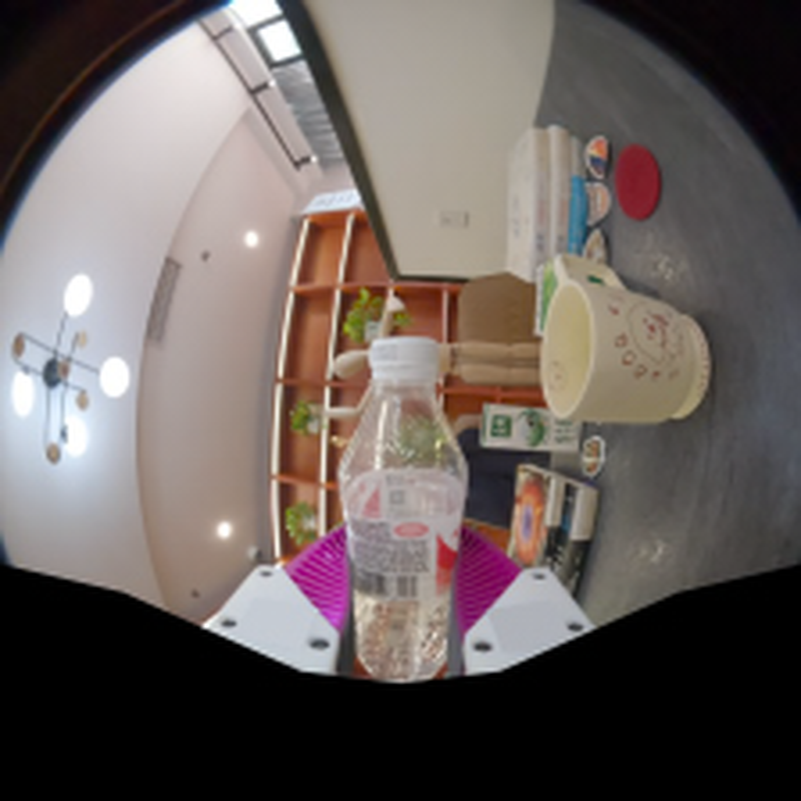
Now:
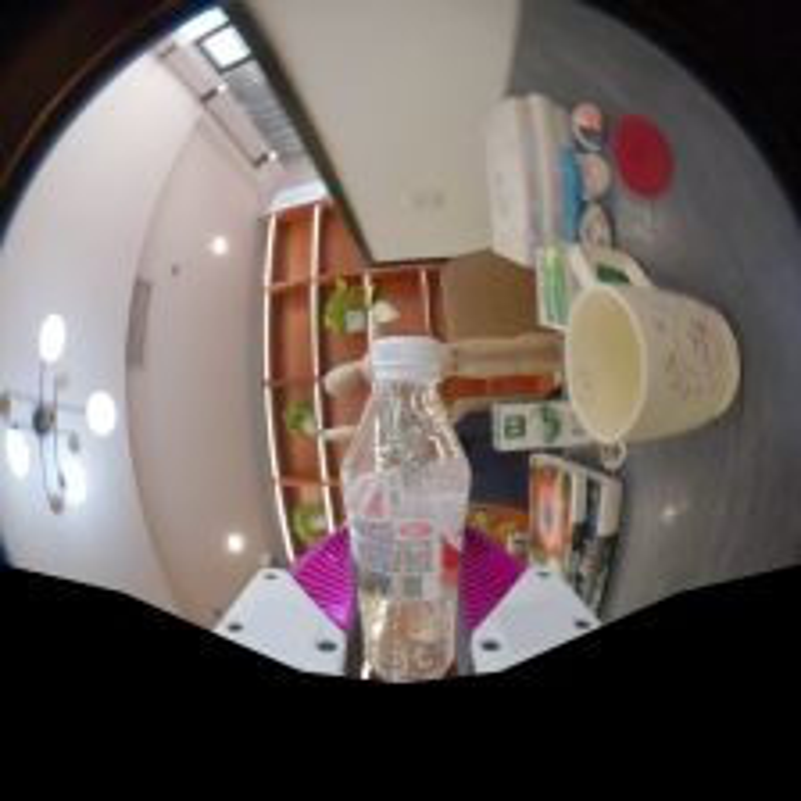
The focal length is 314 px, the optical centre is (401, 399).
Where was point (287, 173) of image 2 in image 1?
[326, 178]
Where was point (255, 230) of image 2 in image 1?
[288, 230]
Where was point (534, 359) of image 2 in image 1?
[526, 366]
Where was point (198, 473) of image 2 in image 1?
[199, 456]
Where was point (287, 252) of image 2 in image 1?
[317, 255]
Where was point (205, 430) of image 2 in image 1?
[212, 415]
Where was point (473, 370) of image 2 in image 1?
[469, 371]
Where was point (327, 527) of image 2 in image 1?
[317, 528]
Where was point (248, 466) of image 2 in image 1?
[249, 458]
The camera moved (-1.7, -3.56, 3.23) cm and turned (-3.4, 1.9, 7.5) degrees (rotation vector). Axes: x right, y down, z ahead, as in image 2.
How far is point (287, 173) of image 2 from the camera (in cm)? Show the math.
Match in image 1: (326, 178)
Lens distortion: too large to triangulate
Estimated depth: about 228.2 cm
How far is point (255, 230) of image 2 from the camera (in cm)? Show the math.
Match in image 1: (288, 230)
Lens distortion: too large to triangulate
Estimated depth: about 234.6 cm
